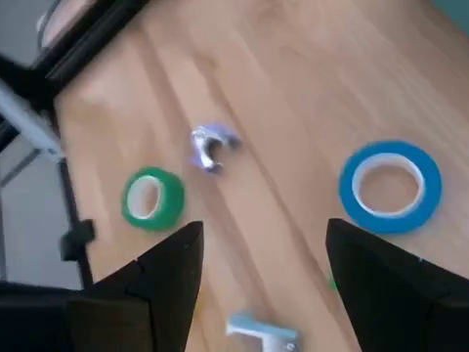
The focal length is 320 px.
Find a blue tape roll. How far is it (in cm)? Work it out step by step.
Location: (387, 152)
Edge pixels: (390, 141), (390, 233)
Size in the image = 233 - 141 = 92 px
Actual size ≈ 6.2 cm
Distance = focal length * actual size / size in the image = 320 * 6.2 / 92 = 21.6 cm
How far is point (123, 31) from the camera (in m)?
0.426
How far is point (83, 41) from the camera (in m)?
0.436
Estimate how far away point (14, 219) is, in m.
2.007
